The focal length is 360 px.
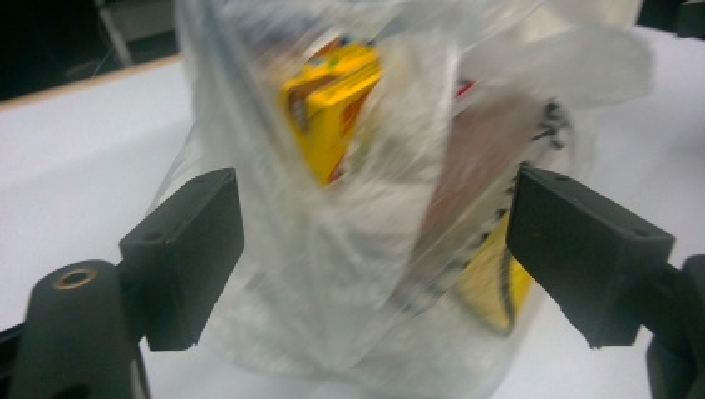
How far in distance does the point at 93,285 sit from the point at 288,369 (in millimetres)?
138

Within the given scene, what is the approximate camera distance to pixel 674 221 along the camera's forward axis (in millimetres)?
266

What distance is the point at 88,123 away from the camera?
34.1 cm

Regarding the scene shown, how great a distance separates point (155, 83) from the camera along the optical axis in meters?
0.408

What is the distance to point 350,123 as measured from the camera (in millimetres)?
168

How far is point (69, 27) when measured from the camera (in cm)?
124.7

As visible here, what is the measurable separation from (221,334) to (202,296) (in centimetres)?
12.5

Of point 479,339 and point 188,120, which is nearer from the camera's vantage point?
point 479,339

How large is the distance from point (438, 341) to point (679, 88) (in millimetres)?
454

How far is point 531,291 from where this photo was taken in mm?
218

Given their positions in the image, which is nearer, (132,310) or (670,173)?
(132,310)

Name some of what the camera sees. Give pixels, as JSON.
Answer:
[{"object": "yellow box", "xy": [333, 117]}, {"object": "bag", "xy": [366, 216]}]

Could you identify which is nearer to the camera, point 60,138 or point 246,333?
point 246,333

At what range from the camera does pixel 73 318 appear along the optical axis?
5.6 centimetres

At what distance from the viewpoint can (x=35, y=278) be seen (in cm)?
21.7

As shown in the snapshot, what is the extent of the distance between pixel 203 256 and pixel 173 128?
30.2 centimetres

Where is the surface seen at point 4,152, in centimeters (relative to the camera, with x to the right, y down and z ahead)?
(-29.6, -4.1, 30.5)

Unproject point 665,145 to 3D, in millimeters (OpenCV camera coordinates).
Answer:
(296, -51, 338)
